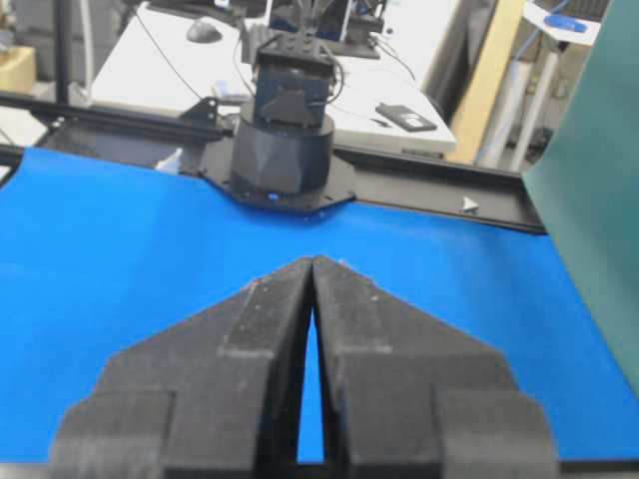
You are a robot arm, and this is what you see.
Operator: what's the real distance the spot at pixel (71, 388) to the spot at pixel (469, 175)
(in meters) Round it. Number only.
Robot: 0.56
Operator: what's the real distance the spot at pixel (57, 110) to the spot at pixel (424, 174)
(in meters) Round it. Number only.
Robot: 0.46
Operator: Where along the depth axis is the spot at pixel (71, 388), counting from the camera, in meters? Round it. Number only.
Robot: 0.41
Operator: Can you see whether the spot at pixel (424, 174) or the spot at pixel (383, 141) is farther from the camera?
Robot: spot at pixel (383, 141)
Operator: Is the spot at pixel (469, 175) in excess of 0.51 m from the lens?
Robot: yes
